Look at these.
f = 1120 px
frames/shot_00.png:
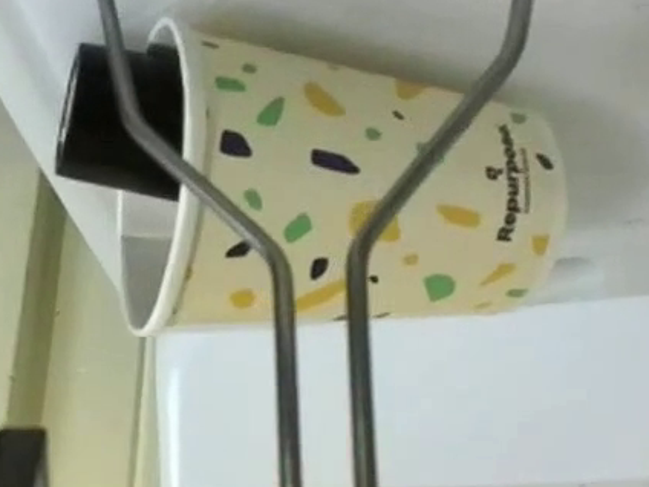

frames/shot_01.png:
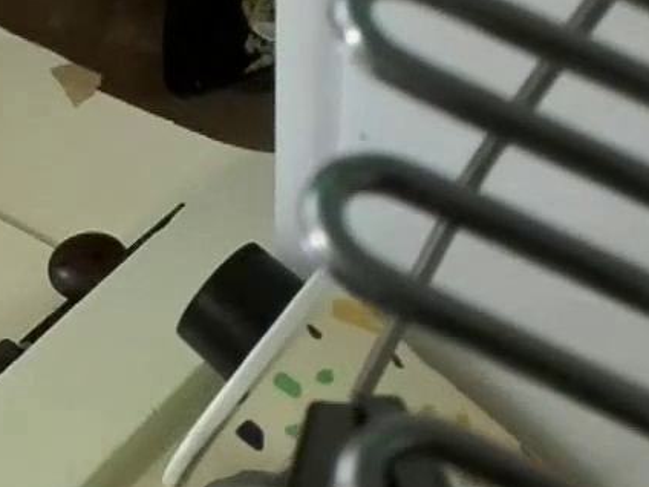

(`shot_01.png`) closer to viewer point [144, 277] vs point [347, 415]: point [347, 415]
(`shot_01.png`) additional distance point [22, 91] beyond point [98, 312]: 32.5 cm
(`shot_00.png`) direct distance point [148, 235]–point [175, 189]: 2.8 cm
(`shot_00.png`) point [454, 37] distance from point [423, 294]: 7.2 cm
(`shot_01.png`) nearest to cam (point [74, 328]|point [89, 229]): point [74, 328]
